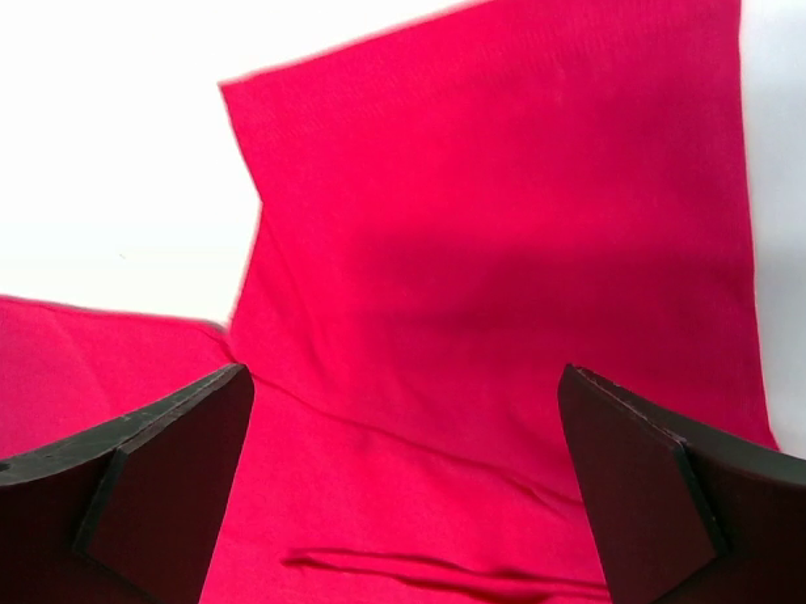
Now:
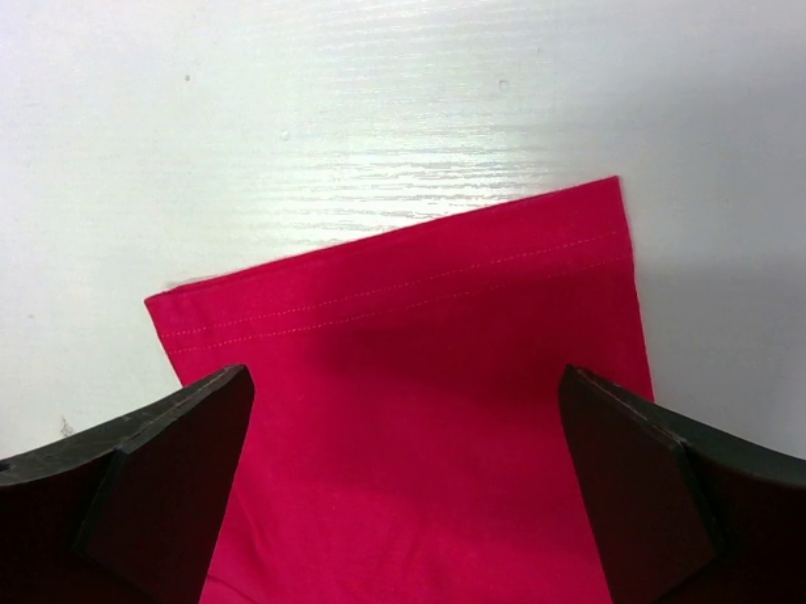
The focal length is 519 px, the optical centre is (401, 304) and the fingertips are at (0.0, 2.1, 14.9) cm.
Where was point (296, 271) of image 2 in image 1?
[376, 51]
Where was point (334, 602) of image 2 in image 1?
[394, 399]
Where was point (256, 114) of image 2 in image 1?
out of view
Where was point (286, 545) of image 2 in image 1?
[347, 343]
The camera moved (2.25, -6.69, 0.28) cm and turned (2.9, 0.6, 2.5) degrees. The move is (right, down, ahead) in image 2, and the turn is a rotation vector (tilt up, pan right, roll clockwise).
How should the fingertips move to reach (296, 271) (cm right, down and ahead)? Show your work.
Same point in image 1: (376, 51)
Lens distortion: small
Corrected for the turn = (376, 51) rotated by (-2.9, -0.6, -2.5) degrees = (361, 84)
Parallax in y = 84 - 271 = -187 px
Pixels from centre = 84 - 304 = -220 px
Depth = (focal length × move down - pixels from centre × move ahead) / parallax = (519 × (-6.69) - (-220) × 0.28) / (-187) = (-3472.11 - (-61.6)) / (-187) = -3410.51 / (-187) = 18.2 cm
Right of the camera = (x - centre x) × depth / focal length = (296 - 401) × 18.2 / 519 = -3.7 cm
Down from the camera = (y - centre y) × depth / focal length = (271 - 304) × 18.2 / 519 = -1.2 cm
From the fingertips = (right, down, depth) - fingertips = (-3.7, -1.2, 18.2) - (0.0, 2.1, 14.9) = (-3.7, -3.3, 3.3) cm
Between the fingers? no
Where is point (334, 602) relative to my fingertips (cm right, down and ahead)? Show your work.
Same point in image 1: (394, 399)
Lens distortion: small
Corrected for the turn = (394, 399) rotated by (-2.9, -0.6, -2.5) degrees = (393, 427)
Parallax in y = 427 - 602 = -175 px
Pixels from centre = 427 - 304 = 123 px
Depth = (focal length × move down - pixels from centre × move ahead) / parallax = (519 × (-6.69) - 123 × 0.28) / (-175) = (-3472.11 - 34.44) / (-175) = -3506.55 / (-175) = 20.0 cm
Right of the camera = (x - centre x) × depth / focal length = (334 - 401) × 20.0 / 519 = -2.6 cm
Down from the camera = (y - centre y) × depth / focal length = (602 - 304) × 20.0 / 519 = 11.5 cm
From the fingertips = (right, down, depth) - fingertips = (-2.6, 11.5, 20.0) - (0.0, 2.1, 14.9) = (-2.6, 9.4, 5.1) cm
Between the fingers? no
